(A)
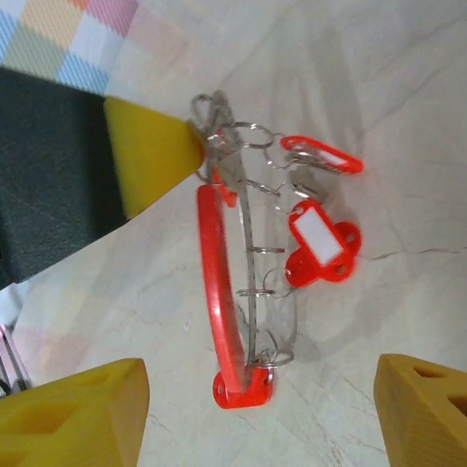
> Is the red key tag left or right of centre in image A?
right
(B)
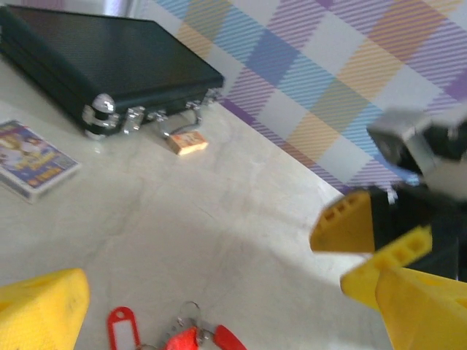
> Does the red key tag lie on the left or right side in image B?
left
